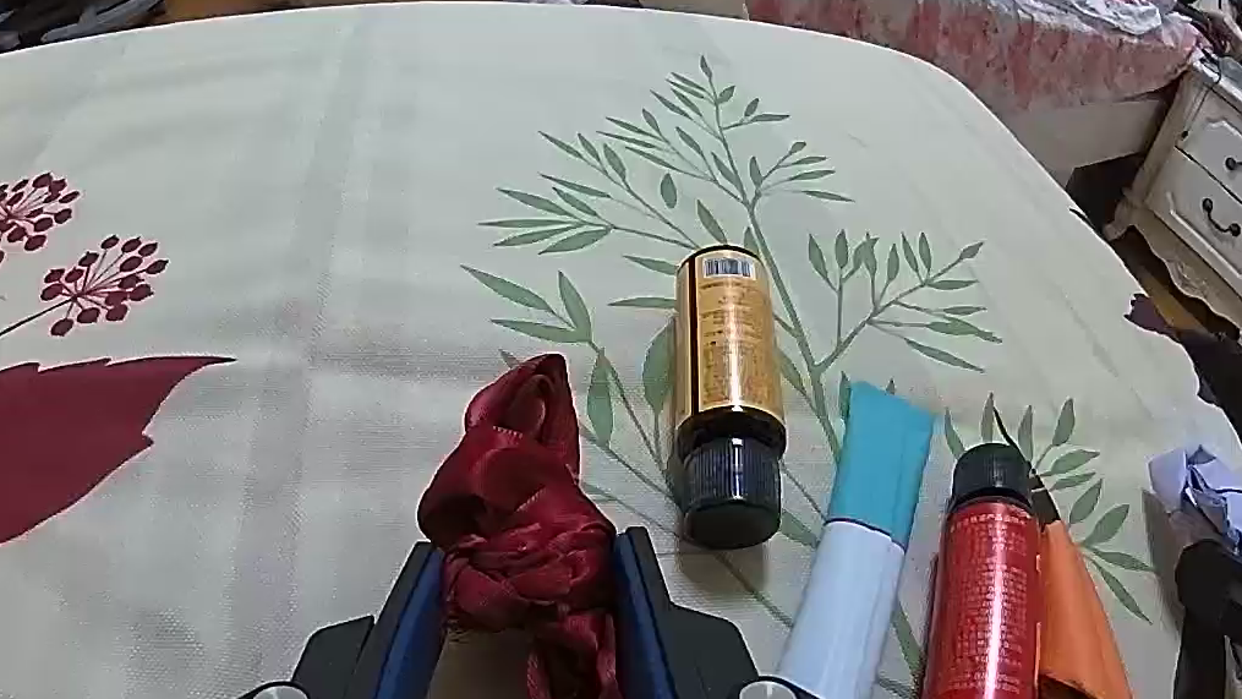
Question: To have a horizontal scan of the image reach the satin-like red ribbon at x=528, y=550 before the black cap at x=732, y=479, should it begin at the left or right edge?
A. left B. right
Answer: A. left

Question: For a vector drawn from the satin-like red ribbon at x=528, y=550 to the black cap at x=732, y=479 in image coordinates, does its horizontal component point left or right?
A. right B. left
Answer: A. right

